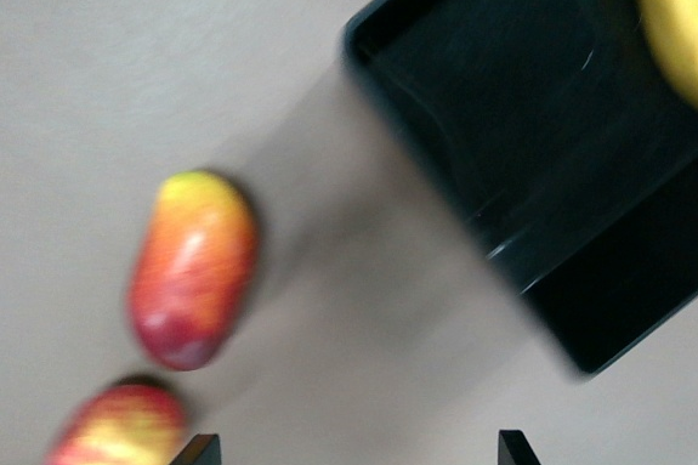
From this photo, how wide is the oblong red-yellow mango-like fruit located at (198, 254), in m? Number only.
0.060
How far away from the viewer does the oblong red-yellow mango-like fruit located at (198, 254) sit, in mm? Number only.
256
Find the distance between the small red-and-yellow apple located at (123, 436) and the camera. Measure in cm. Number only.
28.0
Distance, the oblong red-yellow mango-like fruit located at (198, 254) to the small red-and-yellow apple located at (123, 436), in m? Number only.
0.125
